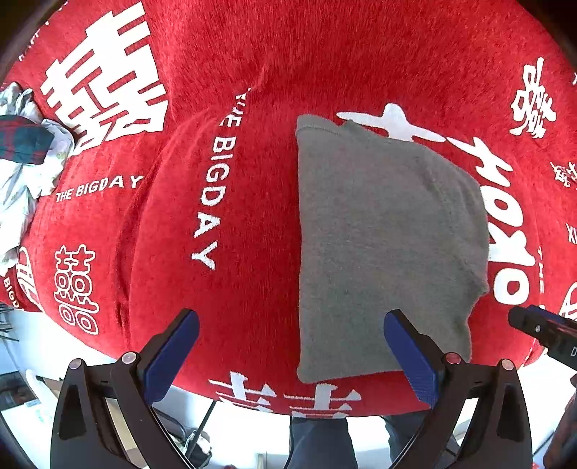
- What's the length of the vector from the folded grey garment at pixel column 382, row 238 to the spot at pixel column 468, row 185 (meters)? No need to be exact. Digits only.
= 0.16
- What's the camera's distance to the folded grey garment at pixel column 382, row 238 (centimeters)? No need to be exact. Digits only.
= 20
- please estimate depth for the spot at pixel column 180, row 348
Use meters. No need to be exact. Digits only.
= 0.09
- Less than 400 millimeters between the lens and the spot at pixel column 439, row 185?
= Yes
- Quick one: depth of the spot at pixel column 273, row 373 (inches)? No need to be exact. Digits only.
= 9
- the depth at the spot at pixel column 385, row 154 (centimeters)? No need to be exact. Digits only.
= 23
